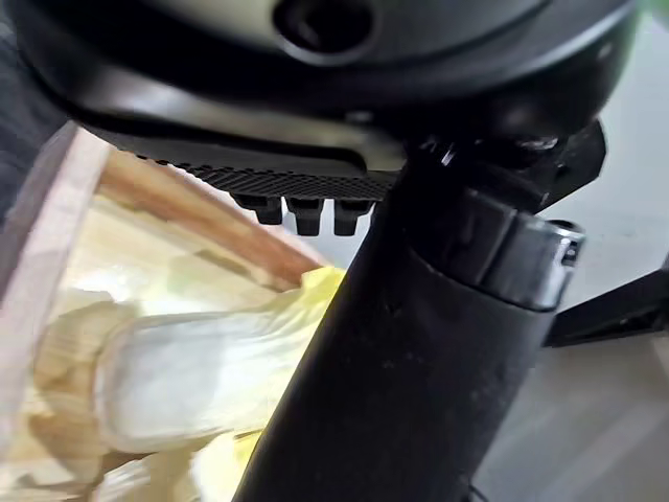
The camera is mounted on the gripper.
**Question:** Is the surface at (299, 173) less than 4 cm away from where the picture was taken?
**Answer:** no

**Question:** How much farther from the viewer is the surface at (199, 215) than the surface at (231, 387) (centimeters)? Answer in a sentence.
**Answer:** Taking the surface at (231, 387) as the reference, the surface at (199, 215) is farther away by 7.0 cm.

**Question:** Camera-to-surface at (193, 358) range (centimeters)? Answer in a sentence.
**Answer:** In camera coordinates, the surface at (193, 358) has a depth of 18.3 cm.

**Question:** Tell me the distance between the surface at (56, 412) and the surface at (146, 441). (in centimeters) Answer in a sentence.
**Answer:** A straight line from the surface at (56, 412) to the surface at (146, 441) would be 4.8 cm long.

**Question:** In this picture, how far from the camera is the surface at (56, 412) (centimeters)? Answer in a sentence.
**Answer:** Relative to the camera, the surface at (56, 412) sits at a depth of 15.8 cm.

